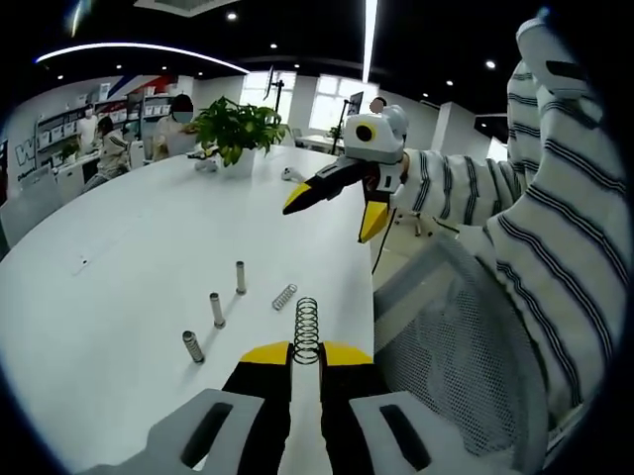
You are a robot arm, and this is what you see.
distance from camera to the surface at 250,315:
28.1 cm
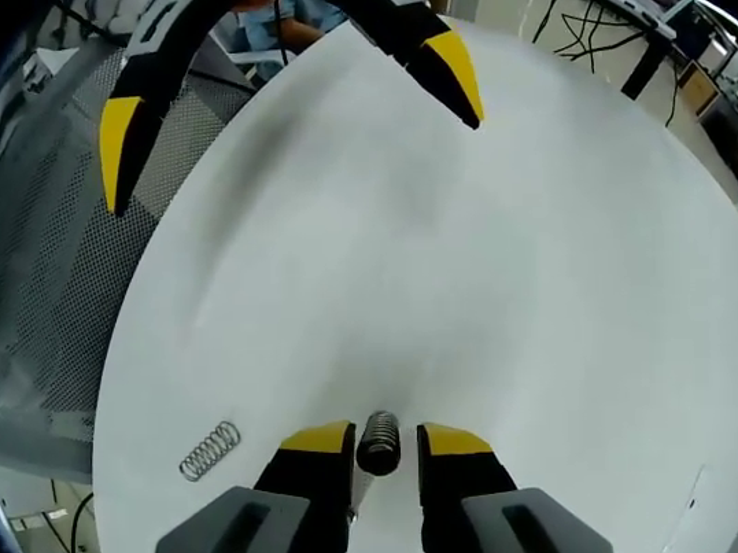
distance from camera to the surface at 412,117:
19.9 cm
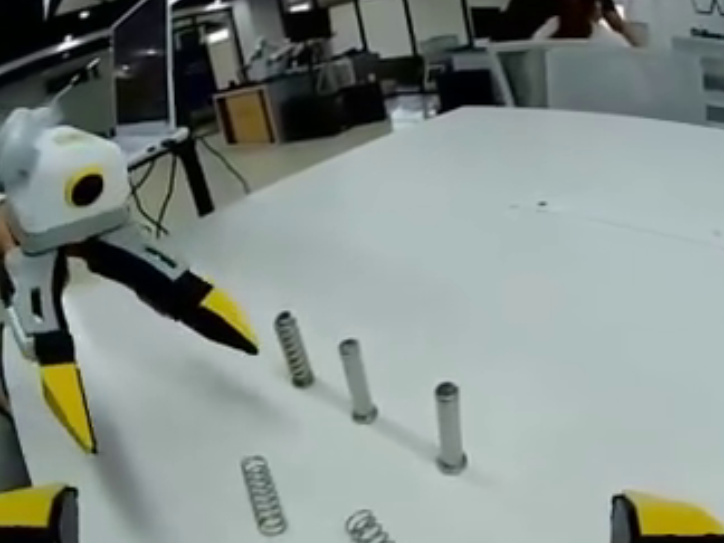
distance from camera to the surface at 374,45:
570.5 cm
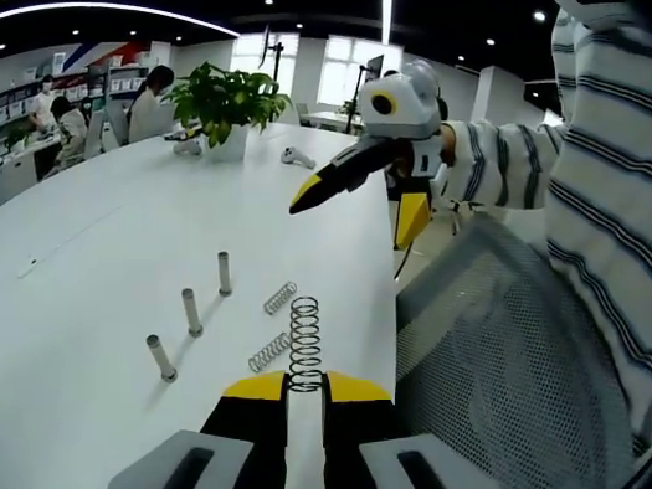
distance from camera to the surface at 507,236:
24.1 cm
